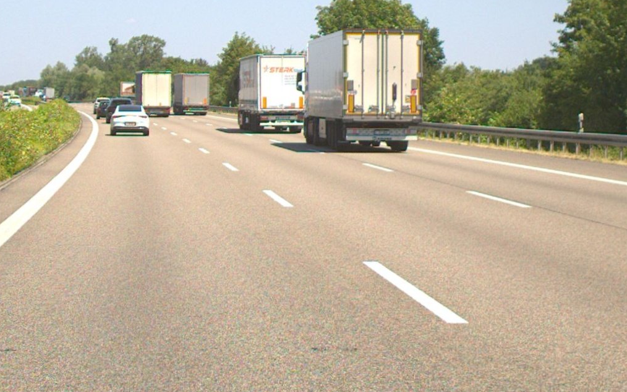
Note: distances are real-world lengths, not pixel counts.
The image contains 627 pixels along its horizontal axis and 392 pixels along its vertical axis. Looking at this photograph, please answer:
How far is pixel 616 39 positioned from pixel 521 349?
6025cm

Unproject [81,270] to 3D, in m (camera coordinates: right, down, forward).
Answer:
(-2.21, 0.71, 20.14)

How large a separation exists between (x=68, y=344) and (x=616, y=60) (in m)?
60.2

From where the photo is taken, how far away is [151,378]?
39.8 ft

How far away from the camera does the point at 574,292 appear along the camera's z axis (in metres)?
18.2

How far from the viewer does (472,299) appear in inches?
684

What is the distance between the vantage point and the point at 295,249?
76.5 feet

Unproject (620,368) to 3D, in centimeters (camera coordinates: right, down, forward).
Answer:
(184, 103, 1288)

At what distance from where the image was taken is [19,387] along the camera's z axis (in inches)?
457

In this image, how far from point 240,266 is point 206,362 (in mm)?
7603

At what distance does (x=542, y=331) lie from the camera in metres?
14.9

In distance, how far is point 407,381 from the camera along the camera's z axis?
12.1 metres

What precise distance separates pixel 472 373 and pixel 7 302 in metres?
5.28

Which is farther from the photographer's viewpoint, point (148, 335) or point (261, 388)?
point (148, 335)

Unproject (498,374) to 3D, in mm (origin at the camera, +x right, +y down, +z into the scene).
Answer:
(1078, 1040, 12507)

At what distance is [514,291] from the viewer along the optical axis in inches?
718

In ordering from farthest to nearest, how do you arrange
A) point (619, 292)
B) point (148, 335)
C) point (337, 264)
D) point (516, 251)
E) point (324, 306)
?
point (516, 251), point (337, 264), point (619, 292), point (324, 306), point (148, 335)

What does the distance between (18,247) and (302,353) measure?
10.2 meters

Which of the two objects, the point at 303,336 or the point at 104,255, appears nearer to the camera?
the point at 303,336

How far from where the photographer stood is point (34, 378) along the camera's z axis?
12.1 metres

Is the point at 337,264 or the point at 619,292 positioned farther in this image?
the point at 337,264

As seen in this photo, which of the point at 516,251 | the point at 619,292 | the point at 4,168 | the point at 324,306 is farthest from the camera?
the point at 4,168

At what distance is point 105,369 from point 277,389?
1.39 m
